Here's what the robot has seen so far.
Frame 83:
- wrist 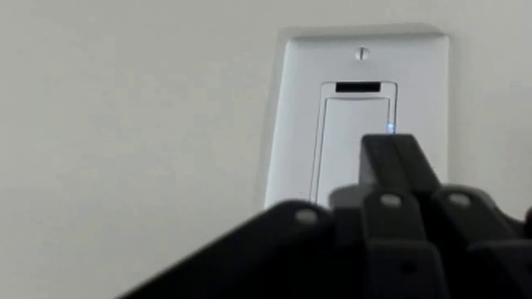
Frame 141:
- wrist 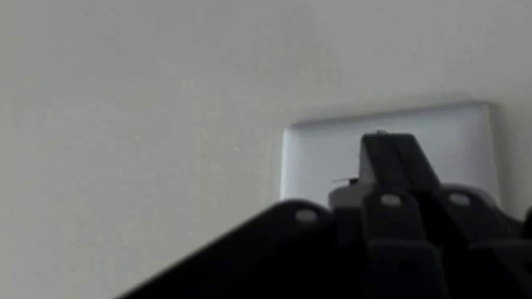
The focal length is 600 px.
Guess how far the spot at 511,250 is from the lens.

Approximately 4.0 inches.

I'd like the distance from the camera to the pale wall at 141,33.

Approximately 11.3 inches.

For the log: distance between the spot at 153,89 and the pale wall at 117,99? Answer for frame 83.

Approximately 0.8 inches.

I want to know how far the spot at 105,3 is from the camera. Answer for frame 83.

Approximately 13.0 inches.

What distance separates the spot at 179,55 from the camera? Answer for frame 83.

Approximately 12.0 inches.

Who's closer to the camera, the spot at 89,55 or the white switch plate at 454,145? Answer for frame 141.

The white switch plate at 454,145.

